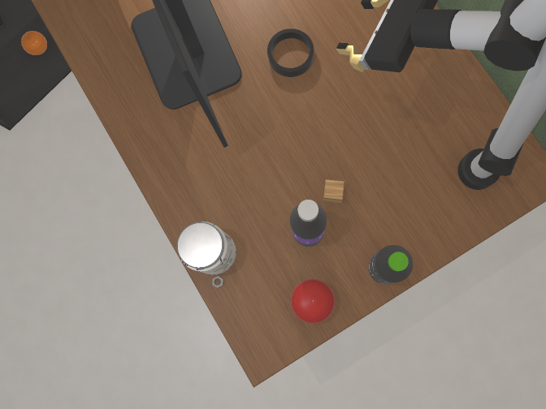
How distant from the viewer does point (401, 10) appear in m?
0.65

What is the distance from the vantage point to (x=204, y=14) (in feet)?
3.52

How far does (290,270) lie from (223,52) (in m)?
0.46

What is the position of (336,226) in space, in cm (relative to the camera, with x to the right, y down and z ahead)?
(12.0, 4.2, 98.6)

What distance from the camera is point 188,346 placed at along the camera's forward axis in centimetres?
173.1

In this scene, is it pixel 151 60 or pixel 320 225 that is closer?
pixel 320 225

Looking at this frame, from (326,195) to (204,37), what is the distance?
0.41 meters

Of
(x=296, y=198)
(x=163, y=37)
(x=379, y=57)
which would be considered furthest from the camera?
(x=163, y=37)

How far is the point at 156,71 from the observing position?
1.06 metres

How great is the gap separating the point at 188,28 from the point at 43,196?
1.15 metres

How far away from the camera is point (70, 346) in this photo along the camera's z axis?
1.76 metres

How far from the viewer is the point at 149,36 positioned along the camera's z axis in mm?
1073

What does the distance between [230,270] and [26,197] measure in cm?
118.1

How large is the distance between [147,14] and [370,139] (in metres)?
0.52

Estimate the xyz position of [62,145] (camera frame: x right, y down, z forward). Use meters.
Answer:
(-0.743, -0.208, 1.890)

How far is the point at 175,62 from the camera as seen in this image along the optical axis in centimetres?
105.9

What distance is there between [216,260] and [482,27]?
517mm

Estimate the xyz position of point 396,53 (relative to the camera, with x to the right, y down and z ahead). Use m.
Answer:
(0.148, -0.181, 0.623)

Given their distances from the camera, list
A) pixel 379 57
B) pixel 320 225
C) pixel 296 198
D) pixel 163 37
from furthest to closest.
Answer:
pixel 163 37 > pixel 296 198 > pixel 320 225 > pixel 379 57

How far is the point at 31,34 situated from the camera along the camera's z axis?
74.22 inches

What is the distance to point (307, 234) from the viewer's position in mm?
839

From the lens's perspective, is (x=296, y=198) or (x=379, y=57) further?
(x=296, y=198)
